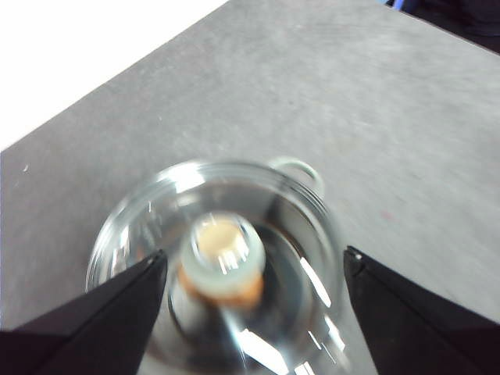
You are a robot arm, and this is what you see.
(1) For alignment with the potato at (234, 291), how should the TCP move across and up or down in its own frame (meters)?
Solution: 0.017m left; 0.110m down
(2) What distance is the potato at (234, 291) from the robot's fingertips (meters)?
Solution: about 0.170m
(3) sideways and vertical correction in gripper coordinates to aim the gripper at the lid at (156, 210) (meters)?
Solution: 0.101m left; 0.076m down
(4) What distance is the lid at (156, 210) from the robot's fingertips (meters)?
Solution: about 0.251m
